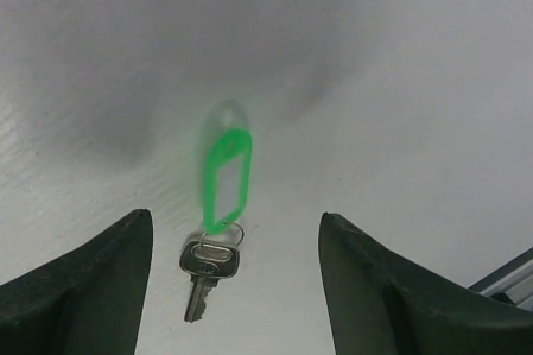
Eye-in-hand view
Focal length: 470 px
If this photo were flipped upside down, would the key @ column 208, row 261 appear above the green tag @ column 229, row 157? Yes
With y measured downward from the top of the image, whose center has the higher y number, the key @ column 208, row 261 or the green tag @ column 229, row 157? The key
